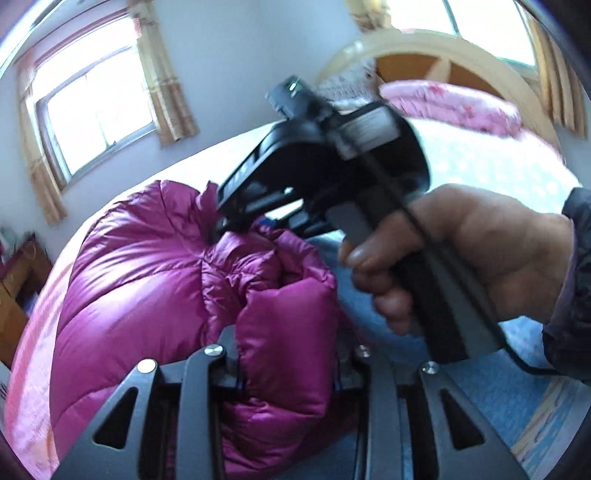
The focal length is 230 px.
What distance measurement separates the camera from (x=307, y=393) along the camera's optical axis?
0.072 meters

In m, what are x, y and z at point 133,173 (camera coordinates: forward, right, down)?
(1.526, -1.338, -0.680)

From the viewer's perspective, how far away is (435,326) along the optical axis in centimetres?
10.2

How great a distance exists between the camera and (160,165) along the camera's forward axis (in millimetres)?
1649

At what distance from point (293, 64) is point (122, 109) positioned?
1.597 meters

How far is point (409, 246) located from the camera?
0.105 metres

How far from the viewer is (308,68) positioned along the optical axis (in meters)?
1.420

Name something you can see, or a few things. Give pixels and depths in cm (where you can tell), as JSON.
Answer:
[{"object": "pink flowered quilt", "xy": [454, 103], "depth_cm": 47.1}, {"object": "cream arched headboard", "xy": [425, 44]}]

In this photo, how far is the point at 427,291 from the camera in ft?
0.346

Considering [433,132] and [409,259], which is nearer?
[409,259]

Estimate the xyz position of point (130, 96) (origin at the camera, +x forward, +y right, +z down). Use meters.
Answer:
(1.276, -1.417, -1.397)

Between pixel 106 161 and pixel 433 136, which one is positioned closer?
pixel 433 136

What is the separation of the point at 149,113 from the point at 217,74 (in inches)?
28.31

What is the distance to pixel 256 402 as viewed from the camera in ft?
0.244

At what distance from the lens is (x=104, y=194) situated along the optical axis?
1.405 m

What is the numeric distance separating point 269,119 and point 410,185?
2.346m

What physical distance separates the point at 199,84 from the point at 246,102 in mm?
509

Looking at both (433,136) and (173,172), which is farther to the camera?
(173,172)
